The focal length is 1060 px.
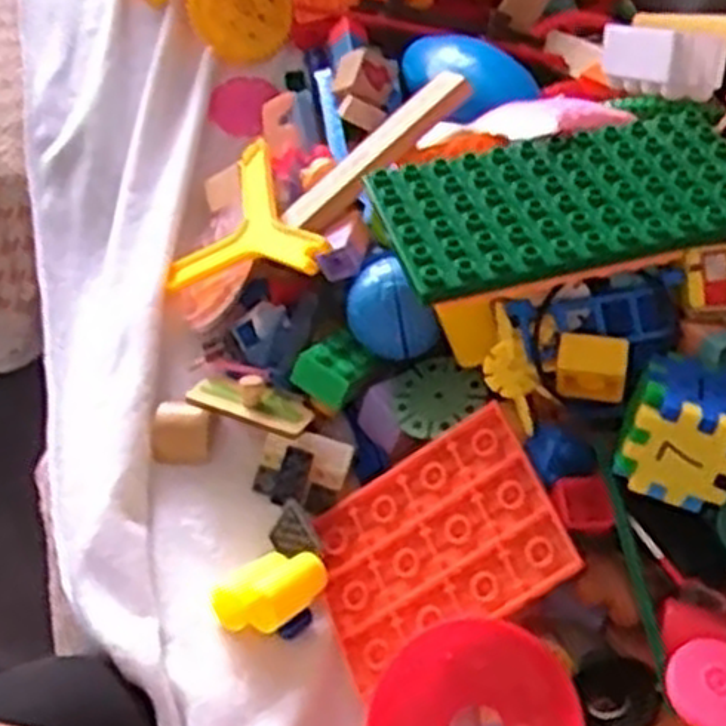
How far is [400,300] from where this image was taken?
557 millimetres

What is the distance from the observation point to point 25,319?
30.11 inches

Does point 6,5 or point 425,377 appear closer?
point 425,377

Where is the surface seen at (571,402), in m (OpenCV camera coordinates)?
(0.104, 0.019, 0.530)

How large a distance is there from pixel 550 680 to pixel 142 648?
0.197 m

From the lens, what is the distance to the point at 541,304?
1.662 feet

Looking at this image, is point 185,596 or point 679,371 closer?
point 679,371

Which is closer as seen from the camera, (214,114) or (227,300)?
(227,300)

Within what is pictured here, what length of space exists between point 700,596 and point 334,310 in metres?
0.258

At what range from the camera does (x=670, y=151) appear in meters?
0.531

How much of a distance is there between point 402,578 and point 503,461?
7.6cm

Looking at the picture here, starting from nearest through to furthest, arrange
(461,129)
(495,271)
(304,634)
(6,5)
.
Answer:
(495,271) < (304,634) < (461,129) < (6,5)

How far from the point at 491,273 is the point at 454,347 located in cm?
9.0

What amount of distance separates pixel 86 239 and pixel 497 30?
0.314m

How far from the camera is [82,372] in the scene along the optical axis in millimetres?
637

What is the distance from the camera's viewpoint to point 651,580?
503 mm

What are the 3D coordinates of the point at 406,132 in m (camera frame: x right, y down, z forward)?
(0.025, -0.133, 0.600)

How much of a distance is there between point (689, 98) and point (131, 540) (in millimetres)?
382

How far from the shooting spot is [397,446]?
1.861 ft

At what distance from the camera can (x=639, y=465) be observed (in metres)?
0.482

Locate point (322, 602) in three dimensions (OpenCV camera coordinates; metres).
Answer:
(-0.020, 0.119, 0.547)

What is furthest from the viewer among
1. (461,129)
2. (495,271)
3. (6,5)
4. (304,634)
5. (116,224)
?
(6,5)

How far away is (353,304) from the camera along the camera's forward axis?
573mm
